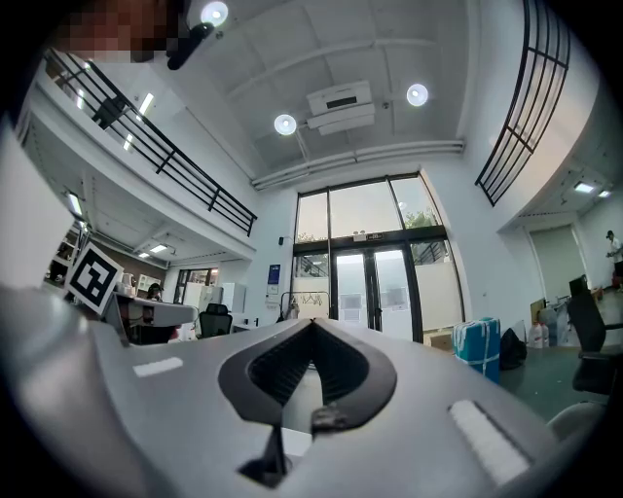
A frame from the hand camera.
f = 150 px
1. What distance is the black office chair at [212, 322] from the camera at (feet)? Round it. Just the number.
6
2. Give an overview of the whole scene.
This is a fisheye view of a tall, white-walled indoor space with upper levels edged by black railings and a large dark-framed glass entrance at the back. A grey surface and a dark gripper fill the foreground, with a black-and-white square marker on the left. Office chairs, desks and a blue wrapped package are around the room.
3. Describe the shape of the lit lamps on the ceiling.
The lit ceiling lamps are round.
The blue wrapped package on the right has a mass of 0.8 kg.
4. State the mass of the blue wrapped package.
0.8 kg
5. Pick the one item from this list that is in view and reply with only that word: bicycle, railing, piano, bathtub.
Railing
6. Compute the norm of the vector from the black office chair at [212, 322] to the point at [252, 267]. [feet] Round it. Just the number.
6
